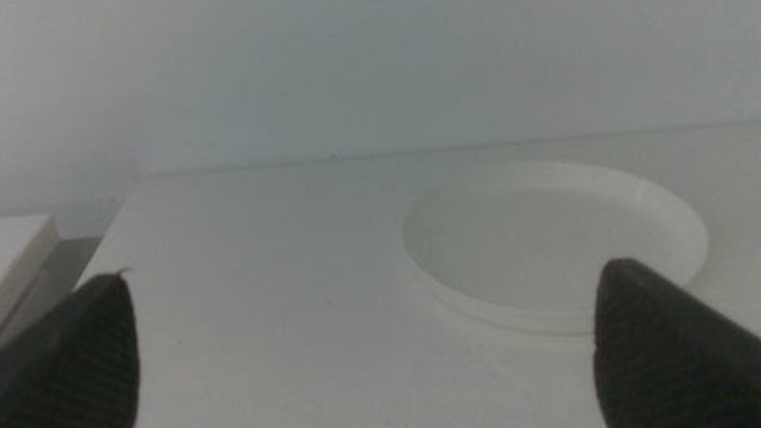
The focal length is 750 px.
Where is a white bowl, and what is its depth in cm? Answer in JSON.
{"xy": [517, 230], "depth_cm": 51.0}
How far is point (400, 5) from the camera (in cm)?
60.5
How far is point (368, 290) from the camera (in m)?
0.462
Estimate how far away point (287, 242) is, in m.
0.525
